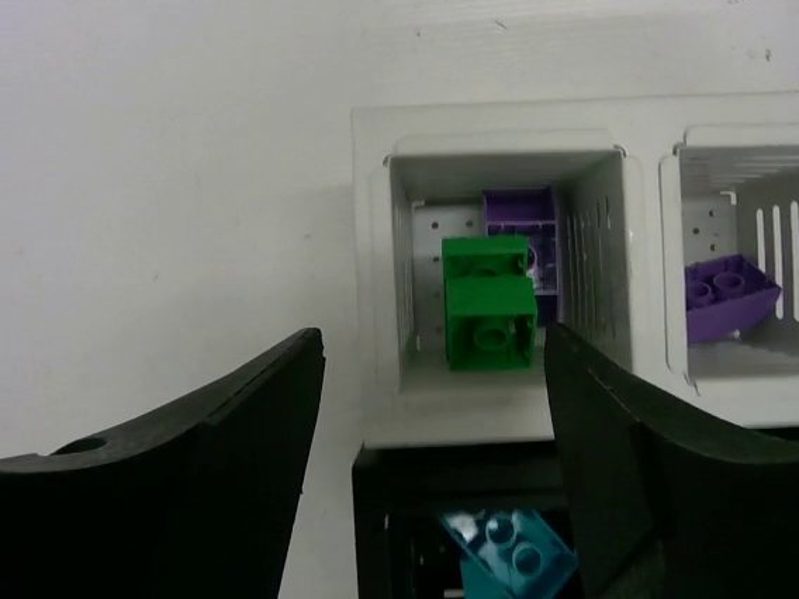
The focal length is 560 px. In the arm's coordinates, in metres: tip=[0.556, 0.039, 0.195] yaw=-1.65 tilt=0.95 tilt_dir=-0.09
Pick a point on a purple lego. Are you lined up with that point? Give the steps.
Purple lego: at (729, 295)
Going straight down, the gripper lands at: (440, 323)
Offset right in the image: about 0.131 m
Offset up in the image: about 0.012 m
Image right, in the arm's axes = (cos(yaw), sin(yaw)) = (cos(-1.65), sin(-1.65)) = (-0.079, -0.997)
Image up, in the arm's axes = (-sin(yaw), cos(yaw)) = (0.997, -0.079)
Move = offset right * image right + offset up * image up = 0.131 * (-0.079, -0.997) + 0.012 * (0.997, -0.079) = (0.002, -0.132) m
Goal = tip + move = (0.556, 0.039) + (0.002, -0.132) = (0.558, -0.093) m
Length of the move = sqrt(0.002^2 + (-0.132)^2) = 0.132 m
Lined up (within 0.02 m)? 0.132 >= 0.02, so no
